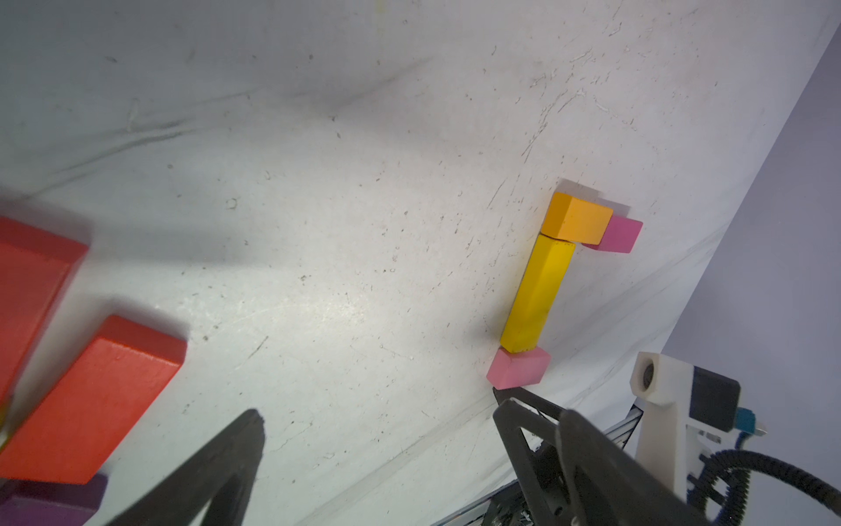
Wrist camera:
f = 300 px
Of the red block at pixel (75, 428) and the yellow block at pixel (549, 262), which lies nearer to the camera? the red block
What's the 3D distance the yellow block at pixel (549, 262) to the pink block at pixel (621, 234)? 9.2 cm
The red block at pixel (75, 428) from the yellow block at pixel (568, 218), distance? 26.7 cm
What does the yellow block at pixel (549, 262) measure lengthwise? 9.0 cm
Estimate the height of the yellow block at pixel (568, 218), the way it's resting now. 1.6 cm
